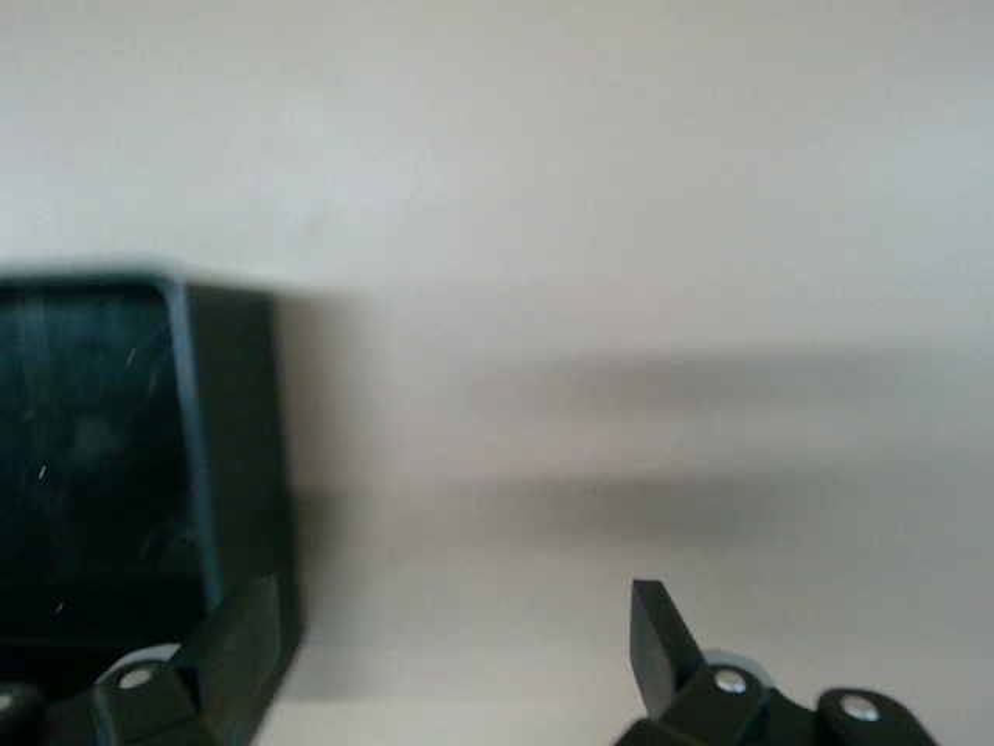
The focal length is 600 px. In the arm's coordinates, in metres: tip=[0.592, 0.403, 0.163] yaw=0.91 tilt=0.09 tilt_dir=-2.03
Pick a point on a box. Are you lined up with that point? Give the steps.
Box: at (235, 435)
Going straight down, the gripper lands at: (505, 444)
Offset right in the image ≈ -0.120 m
Offset up in the image ≈ 0.019 m
Image right, in the arm's axes = (cos(yaw), sin(yaw)) = (cos(0.91), sin(0.91)) = (0.614, 0.790)
Image up, in the arm's axes = (-sin(yaw), cos(yaw)) = (-0.790, 0.614)
Move = offset right × image right + offset up × image up = -0.120 × (0.614, 0.790) + 0.019 × (-0.790, 0.614) = (-0.089, -0.083) m
Goal = tip + move = (0.592, 0.403) + (-0.089, -0.083) = (0.503, 0.320) m
Distance to move = √((-0.089)² + (-0.083)²) = 0.122 m
Lined up (within 0.02 m)? 0.122 ≥ 0.02, so no
